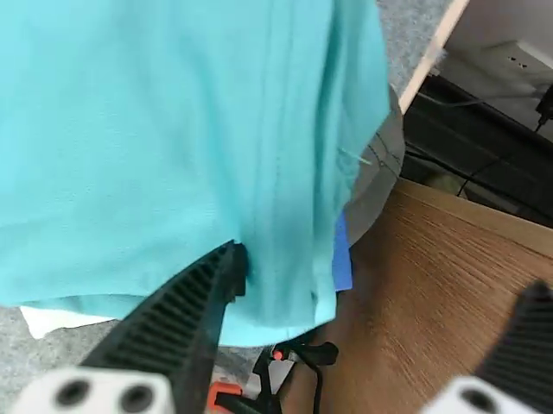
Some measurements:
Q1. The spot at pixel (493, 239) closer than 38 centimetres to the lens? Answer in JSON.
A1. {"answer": true}

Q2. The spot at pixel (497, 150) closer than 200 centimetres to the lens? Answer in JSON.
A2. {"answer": true}

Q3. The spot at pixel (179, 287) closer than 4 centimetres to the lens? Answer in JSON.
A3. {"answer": false}

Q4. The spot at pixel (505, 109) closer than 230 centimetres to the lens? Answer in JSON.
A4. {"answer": true}

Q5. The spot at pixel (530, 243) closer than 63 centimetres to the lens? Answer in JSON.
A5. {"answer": true}

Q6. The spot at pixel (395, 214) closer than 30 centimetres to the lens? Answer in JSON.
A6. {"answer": false}

